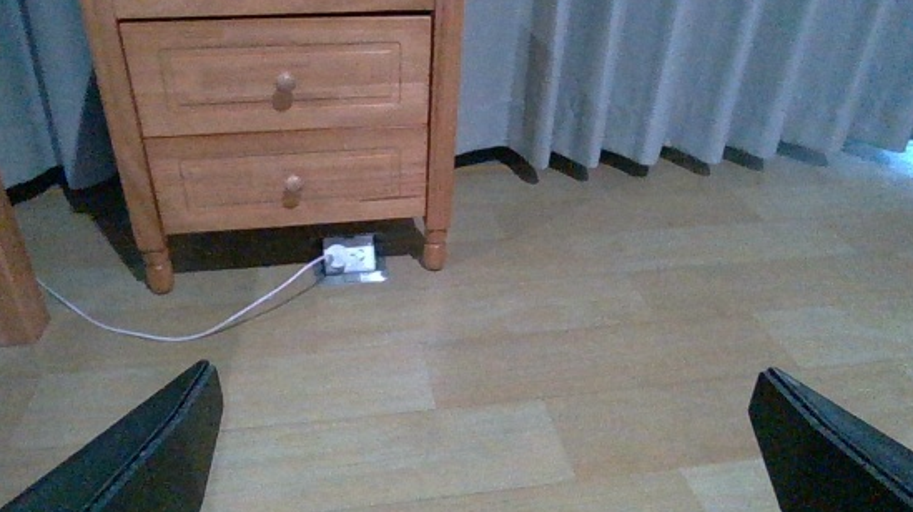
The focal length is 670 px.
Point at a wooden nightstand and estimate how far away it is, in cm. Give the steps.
Pixel: (278, 42)
Opposite edges: (103, 103), (457, 84)
Size in the image = √((457 - 103)² + (103 - 84)²) = 355 px
Actual size ≈ 43.5 cm
Distance = focal length · actual size / size in the image = 670 · 43.5 / 355 = 82.1 cm
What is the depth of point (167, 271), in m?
0.953
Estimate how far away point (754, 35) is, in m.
1.264
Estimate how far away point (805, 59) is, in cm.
130.8
